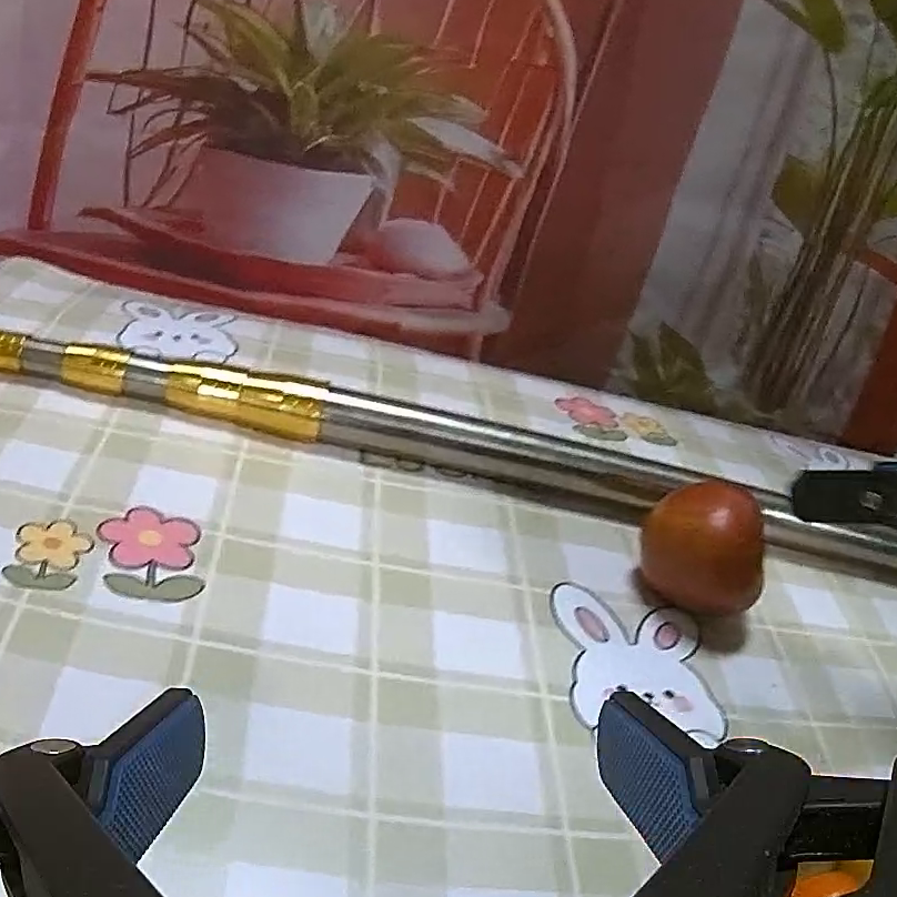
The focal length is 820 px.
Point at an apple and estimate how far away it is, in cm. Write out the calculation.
Location: (702, 545)
Endpoints: (698, 618), (705, 480)
Apparent size = sqrt((705 - 698)**2 + (618 - 480)**2) = 138 px
Real size ~ 6.0 cm
Depth = focal length * real size / apparent size = 820 * 6.0 / 138 = 35.7 cm
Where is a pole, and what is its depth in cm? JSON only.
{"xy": [413, 426], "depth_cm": 39.4}
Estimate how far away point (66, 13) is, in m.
0.518
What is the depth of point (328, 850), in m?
0.224
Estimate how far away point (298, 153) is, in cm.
61.0
